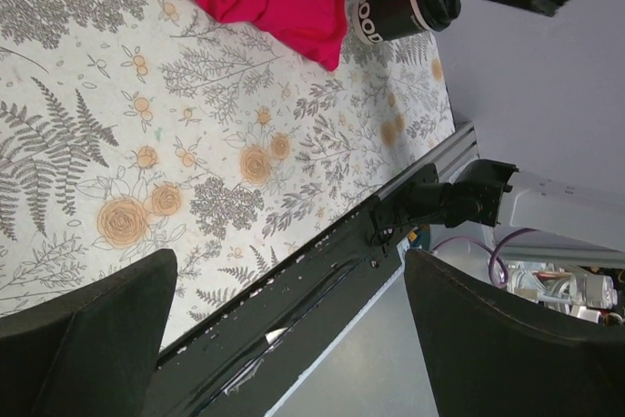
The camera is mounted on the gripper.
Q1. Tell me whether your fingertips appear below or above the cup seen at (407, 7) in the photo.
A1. Below

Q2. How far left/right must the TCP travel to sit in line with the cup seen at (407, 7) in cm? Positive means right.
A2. +13.4

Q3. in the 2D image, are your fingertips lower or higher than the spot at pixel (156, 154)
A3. Lower

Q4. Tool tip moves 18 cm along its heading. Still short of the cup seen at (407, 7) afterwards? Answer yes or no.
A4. Yes

